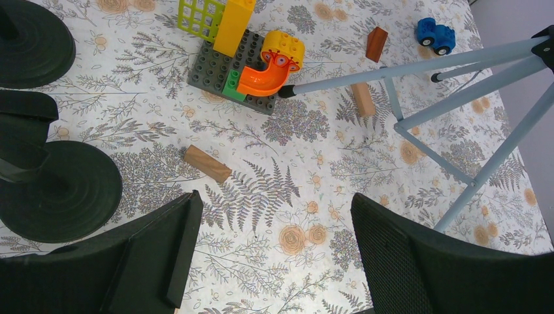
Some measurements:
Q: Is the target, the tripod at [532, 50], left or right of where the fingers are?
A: right
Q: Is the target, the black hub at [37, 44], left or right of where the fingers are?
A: left
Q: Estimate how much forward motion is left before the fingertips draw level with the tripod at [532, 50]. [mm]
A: ~186 mm
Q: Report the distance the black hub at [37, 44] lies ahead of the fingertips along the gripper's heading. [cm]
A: ~22.6 cm
